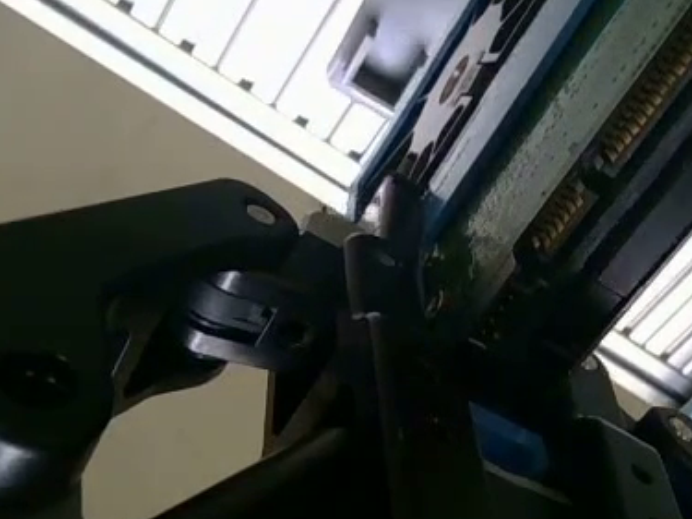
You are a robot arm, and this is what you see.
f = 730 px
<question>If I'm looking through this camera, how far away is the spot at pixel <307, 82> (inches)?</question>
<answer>18.4</answer>
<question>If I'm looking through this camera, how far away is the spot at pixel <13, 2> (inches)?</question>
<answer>18.2</answer>
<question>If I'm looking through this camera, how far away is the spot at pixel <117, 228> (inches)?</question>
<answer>3.8</answer>
